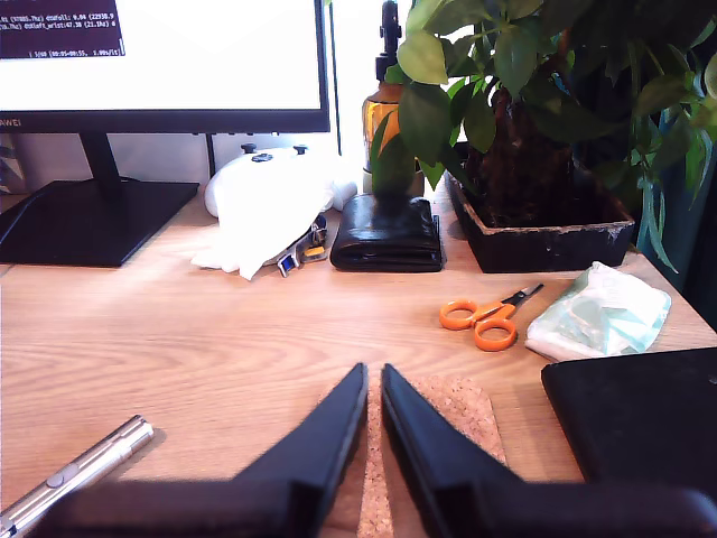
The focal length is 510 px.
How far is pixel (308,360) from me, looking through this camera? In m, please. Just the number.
0.339
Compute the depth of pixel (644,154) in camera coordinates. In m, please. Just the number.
0.427
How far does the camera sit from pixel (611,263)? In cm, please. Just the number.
41.7
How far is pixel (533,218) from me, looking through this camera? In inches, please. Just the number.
18.5
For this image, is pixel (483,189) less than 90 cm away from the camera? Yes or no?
Yes
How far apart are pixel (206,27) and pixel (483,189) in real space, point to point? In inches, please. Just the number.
10.3
